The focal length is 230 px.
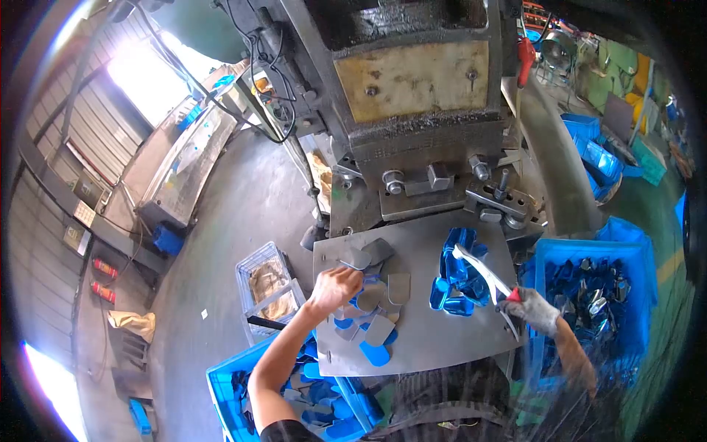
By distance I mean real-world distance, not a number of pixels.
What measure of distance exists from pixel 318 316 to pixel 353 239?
0.799 ft

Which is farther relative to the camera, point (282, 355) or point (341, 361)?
point (341, 361)

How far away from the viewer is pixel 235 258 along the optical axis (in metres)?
1.868

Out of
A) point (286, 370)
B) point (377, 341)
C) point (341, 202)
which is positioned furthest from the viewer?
point (341, 202)

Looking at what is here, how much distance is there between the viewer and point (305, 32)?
180mm

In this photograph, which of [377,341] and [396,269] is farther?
[396,269]

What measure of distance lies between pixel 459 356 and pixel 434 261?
218 millimetres

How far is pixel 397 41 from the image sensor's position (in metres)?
0.193

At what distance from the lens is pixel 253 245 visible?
1.825 metres

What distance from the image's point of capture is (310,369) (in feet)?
1.755

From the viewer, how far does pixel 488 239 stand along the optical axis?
46.6 centimetres

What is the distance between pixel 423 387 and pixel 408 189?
0.526 meters

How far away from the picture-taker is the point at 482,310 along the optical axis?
39.6 cm

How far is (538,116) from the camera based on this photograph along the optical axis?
1.129m

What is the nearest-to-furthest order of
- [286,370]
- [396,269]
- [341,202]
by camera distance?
[286,370] → [396,269] → [341,202]

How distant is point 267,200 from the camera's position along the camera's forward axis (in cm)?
206.3

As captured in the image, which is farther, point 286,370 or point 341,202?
point 341,202

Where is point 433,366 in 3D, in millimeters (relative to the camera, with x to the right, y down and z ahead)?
(158, 284, 390)

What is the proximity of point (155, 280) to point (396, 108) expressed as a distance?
328.4 centimetres

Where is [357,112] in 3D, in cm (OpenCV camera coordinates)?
(0.2, -15.9, 28.2)

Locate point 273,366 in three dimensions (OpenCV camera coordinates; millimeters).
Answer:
(-135, 223, 302)

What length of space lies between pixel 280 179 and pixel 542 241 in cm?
221.5

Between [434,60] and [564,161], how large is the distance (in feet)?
5.430
